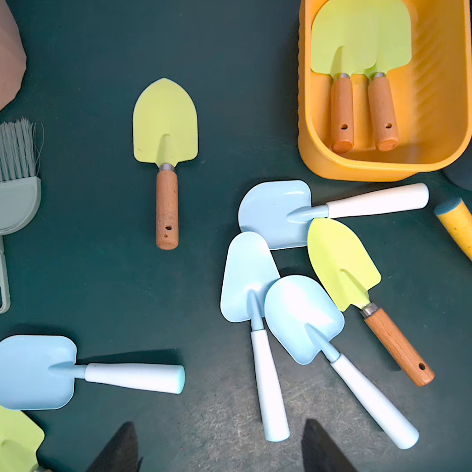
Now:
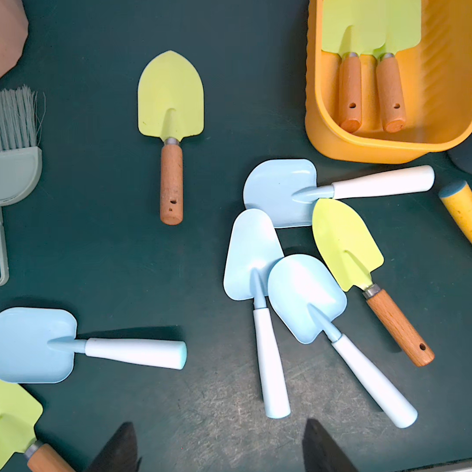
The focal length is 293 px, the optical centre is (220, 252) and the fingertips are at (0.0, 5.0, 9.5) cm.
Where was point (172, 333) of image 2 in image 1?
[171, 356]
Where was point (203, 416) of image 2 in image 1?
[203, 439]
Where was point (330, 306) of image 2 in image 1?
[328, 325]
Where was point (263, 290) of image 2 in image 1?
[260, 312]
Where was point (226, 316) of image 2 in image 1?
[224, 337]
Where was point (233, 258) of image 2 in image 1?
[229, 281]
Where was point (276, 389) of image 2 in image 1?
[275, 413]
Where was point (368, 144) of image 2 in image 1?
[360, 167]
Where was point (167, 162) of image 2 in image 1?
[162, 188]
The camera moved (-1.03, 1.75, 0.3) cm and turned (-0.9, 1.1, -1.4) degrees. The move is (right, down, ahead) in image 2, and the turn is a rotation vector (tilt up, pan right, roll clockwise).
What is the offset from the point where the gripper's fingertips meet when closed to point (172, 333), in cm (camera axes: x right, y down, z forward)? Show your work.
Same point in image 1: (171, 356)
Lens distortion: small, but non-square pixels can throw off triangulation
Depth ≈ 31.5 cm
Right of the camera ≈ -5.1 cm
Down from the camera ≈ 8.2 cm
From the fingertips = (right, down, depth) − fingertips = (-5.1, 8.2, 31.5) − (0.0, 5.0, 9.5) = (-5.1, 3.2, 22.0) cm
Between the fingers? no
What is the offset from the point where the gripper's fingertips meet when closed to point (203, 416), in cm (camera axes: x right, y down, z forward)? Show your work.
Same point in image 1: (203, 439)
Lens distortion: small, but non-square pixels can throw off triangulation
Depth ≈ 31.2 cm
Right of the camera ≈ -1.8 cm
Down from the camera ≈ 16.4 cm
From the fingertips = (right, down, depth) − fingertips = (-1.8, 16.4, 31.2) − (0.0, 5.0, 9.5) = (-1.8, 11.4, 21.7) cm
Between the fingers? no
